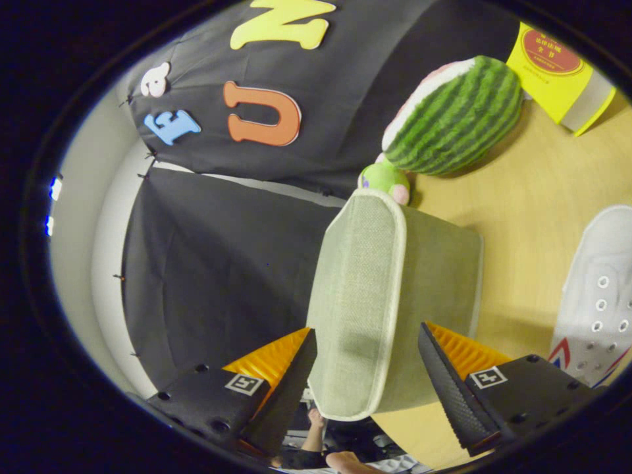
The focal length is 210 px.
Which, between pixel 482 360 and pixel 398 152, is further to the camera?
pixel 398 152

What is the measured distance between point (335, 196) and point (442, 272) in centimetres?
89.0

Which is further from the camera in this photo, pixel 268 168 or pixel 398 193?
pixel 268 168

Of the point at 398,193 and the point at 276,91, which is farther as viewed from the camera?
the point at 276,91

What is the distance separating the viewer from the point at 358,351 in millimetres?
126

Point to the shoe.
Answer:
[607, 289]

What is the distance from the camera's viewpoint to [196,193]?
1032mm

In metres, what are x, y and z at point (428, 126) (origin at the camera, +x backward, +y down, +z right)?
(-0.198, -0.160, 0.129)

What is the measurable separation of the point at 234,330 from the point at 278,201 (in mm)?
807

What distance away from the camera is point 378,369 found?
11.8 centimetres

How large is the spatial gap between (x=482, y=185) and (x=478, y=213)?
4.9 centimetres

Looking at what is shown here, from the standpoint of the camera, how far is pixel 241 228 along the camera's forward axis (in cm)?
102.8

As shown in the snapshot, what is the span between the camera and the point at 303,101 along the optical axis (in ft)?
1.61

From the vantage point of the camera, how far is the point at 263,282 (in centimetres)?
102.7

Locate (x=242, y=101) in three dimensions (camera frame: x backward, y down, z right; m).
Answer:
(-0.519, -0.499, -0.277)

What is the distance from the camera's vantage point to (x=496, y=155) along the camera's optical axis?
0.638 ft

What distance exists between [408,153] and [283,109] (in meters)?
0.48

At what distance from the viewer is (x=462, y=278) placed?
175 millimetres
